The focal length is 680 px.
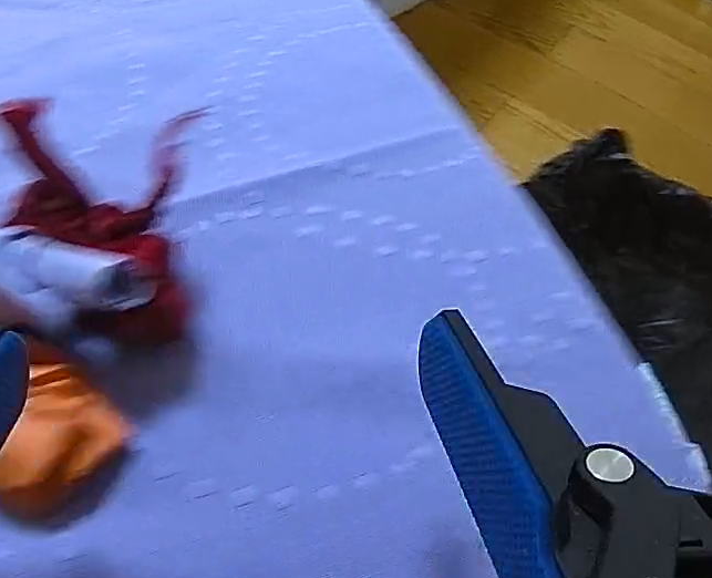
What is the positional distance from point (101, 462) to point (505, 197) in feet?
0.47

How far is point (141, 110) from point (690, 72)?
1.52 meters

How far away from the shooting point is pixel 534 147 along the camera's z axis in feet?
3.83

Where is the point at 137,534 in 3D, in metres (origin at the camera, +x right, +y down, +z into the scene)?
(-0.045, 0.056, 0.140)

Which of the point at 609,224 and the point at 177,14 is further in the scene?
the point at 609,224

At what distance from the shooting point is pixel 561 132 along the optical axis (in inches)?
47.41

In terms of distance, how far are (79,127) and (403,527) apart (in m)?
0.17

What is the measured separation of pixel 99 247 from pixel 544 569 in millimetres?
130

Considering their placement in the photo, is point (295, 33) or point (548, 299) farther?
point (295, 33)

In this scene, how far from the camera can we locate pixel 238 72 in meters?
0.24

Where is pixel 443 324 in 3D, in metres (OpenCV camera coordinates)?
(0.015, 0.006, 0.115)

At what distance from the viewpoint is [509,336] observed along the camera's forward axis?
0.18m

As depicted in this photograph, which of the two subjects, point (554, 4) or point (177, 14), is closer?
point (177, 14)

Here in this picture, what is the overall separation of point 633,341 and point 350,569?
0.35m

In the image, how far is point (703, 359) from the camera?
41.1 centimetres

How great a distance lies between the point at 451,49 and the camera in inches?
51.73

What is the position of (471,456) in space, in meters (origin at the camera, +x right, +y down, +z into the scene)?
(0.018, 0.025, 0.099)

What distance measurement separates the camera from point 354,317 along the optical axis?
0.18m

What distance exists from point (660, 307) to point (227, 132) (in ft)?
1.13

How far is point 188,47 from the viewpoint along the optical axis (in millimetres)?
247

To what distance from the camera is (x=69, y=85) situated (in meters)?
0.23

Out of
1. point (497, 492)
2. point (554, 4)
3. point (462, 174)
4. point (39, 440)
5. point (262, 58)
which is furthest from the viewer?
point (554, 4)

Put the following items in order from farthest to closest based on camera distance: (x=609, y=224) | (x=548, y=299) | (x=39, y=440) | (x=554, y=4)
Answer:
1. (x=554, y=4)
2. (x=609, y=224)
3. (x=548, y=299)
4. (x=39, y=440)
